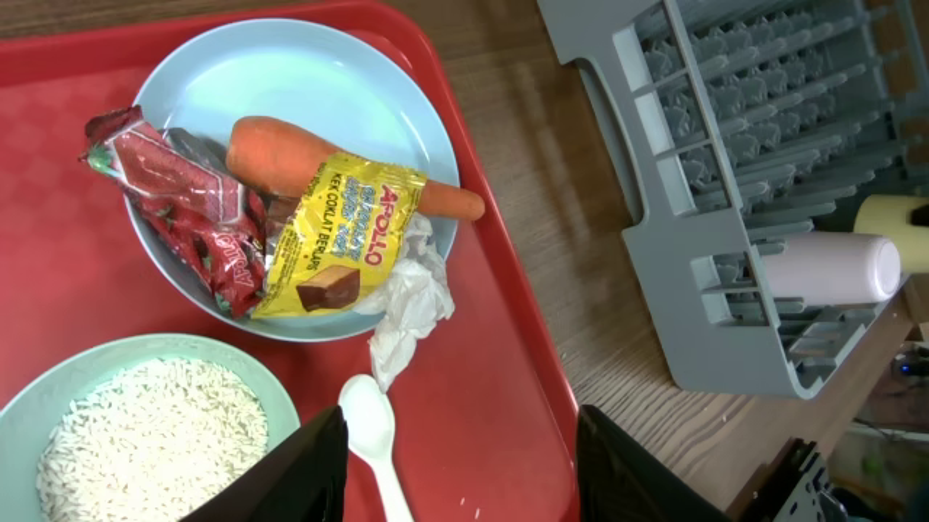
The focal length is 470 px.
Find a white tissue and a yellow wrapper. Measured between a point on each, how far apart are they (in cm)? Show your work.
White tissue: pixel (414, 296), depth ≈ 24.7 cm
Yellow wrapper: pixel (340, 241), depth ≈ 21.2 cm
Difference in the image plane ≈ 4.0 cm
Depth difference = 24.7 - 21.2 = 3.5 cm
Distance = √(difference in the image plane² + depth difference²) = √(4.0² + 3.5²) = 5.3 cm
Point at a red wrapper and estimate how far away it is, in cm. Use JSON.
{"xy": [201, 209], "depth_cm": 22.1}
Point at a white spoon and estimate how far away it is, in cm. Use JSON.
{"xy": [366, 408], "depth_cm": 27.7}
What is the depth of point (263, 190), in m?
0.241
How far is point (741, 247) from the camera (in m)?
0.341
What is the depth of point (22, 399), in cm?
18.0
